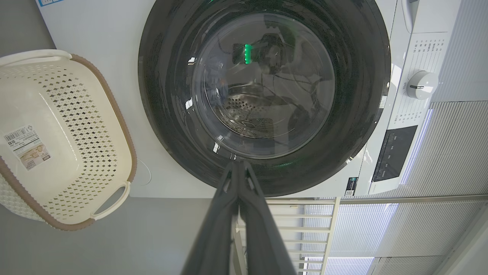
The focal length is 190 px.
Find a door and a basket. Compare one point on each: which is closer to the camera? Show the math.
Door: at (164, 95), depth ≈ 35.1 cm
Basket: at (76, 115), depth ≈ 39.0 cm
Comparison: 35.1 < 39.0
Closer: door
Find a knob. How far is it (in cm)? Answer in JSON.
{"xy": [421, 84], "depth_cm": 31.6}
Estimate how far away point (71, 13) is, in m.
0.327
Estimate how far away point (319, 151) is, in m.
0.383
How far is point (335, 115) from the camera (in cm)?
35.6
